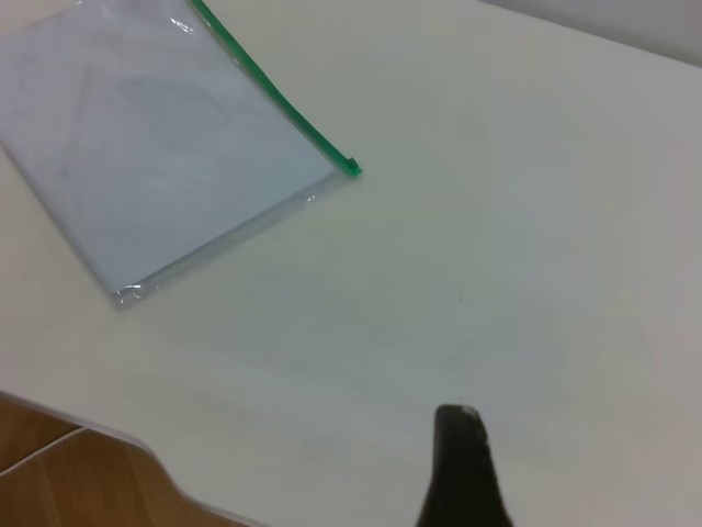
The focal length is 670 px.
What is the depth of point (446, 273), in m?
0.55
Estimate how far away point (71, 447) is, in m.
1.24
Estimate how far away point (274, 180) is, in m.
0.58
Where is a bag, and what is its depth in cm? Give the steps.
Position in the image: (166, 154)
Edges: (32, 190), (254, 63)
Size in pixels = √((254 - 32)² + (190 - 63)²) = 256 px
Actual size ≈ 23.7 cm
Depth = focal length × actual size / size in pixels = 670 × 23.7 / 256 = 62.0 cm
